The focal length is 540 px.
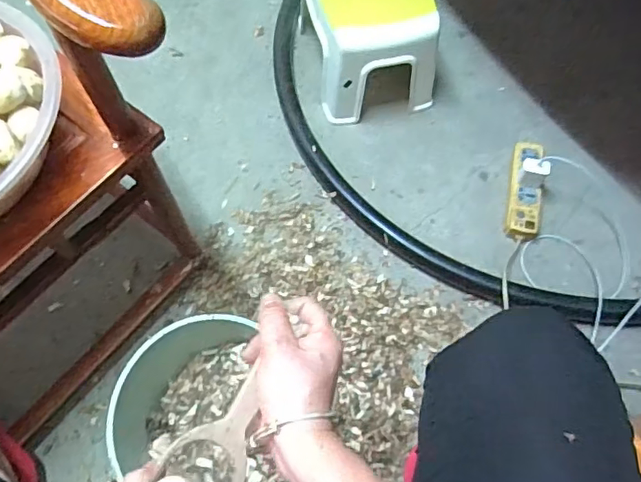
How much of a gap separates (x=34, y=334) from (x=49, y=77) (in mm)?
527

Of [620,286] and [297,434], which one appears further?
[620,286]

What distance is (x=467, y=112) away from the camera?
110.6 cm

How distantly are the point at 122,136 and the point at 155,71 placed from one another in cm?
65.0

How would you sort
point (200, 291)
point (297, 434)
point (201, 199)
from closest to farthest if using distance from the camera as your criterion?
point (297, 434)
point (200, 291)
point (201, 199)

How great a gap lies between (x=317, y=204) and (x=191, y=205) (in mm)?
236

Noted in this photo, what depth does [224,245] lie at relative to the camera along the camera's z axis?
0.969m

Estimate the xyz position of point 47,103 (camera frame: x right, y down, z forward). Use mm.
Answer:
(-261, -131, 505)

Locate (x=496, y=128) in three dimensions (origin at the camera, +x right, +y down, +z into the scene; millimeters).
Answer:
(352, -225, 1090)

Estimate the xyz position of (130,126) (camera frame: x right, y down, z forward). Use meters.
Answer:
(-0.211, -0.127, 0.589)

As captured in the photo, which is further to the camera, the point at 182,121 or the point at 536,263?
the point at 182,121

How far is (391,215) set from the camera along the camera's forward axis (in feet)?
3.311

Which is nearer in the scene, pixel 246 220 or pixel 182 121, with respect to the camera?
pixel 246 220

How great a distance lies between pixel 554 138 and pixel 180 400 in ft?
2.765

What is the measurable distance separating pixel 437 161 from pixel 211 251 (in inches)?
18.53

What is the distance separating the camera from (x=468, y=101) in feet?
3.643

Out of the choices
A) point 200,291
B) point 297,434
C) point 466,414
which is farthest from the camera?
point 200,291

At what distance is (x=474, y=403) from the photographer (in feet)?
1.327

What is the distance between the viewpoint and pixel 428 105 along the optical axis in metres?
1.105

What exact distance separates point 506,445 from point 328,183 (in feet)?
2.239

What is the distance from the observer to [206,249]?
0.964 metres

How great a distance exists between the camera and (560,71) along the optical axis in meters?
1.174

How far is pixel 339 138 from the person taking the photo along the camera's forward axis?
106.9 centimetres
